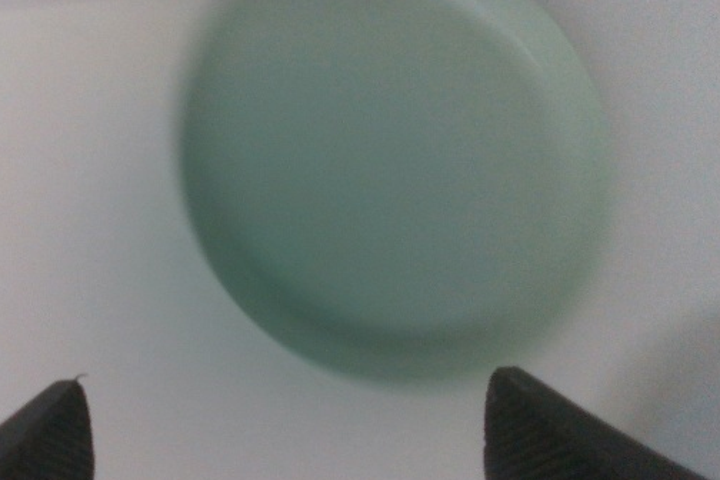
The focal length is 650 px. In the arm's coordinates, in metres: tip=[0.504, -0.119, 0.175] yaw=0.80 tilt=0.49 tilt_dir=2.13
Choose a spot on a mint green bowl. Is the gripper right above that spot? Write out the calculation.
Mint green bowl: pixel (390, 175)
Where the gripper would land: (237, 371)
Error right in the image ≈ 0.071 m
Error up in the image ≈ 0.084 m
Image right, in the arm's axes = (cos(yaw), sin(yaw)) = (cos(0.80), sin(0.80)) = (0.697, 0.717)
Image up, in the arm's axes = (-sin(yaw), cos(yaw)) = (-0.717, 0.697)
Move = error right × image right + error up × image up = 0.071 × (0.697, 0.717) + 0.084 × (-0.717, 0.697) = (-0.011, 0.109) m
New position = tip + move = (0.504, -0.119) + (-0.011, 0.109) = (0.493, -0.010) m
Length of the move = √((-0.011)² + 0.109²) = 0.110 m
Lined up (within 0.02 m)? 0.110 ≥ 0.02, so no
